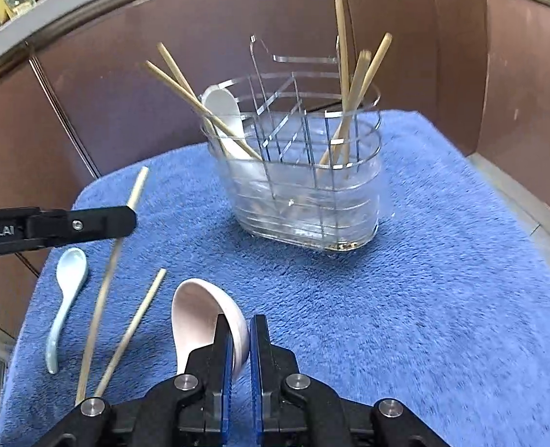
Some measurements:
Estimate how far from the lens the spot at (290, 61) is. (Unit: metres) 0.472 metres.
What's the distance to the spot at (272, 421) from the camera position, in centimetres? 6.6 centimetres.
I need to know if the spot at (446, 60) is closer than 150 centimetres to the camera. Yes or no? Yes.
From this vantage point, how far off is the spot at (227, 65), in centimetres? 43.2 centimetres.
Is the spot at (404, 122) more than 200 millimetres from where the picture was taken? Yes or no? Yes.
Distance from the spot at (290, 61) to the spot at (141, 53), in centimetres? 25.0 centimetres.
